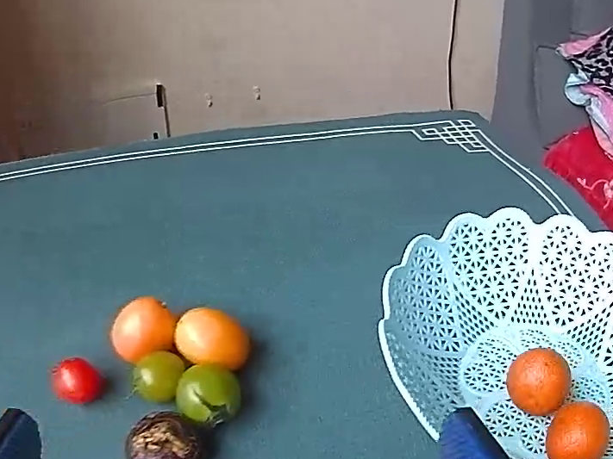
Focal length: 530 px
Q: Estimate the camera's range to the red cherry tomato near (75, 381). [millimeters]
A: It's 289 mm away.
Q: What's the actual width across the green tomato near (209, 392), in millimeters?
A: Probably around 34 mm.
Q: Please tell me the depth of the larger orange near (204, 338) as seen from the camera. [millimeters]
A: Close to 295 mm.
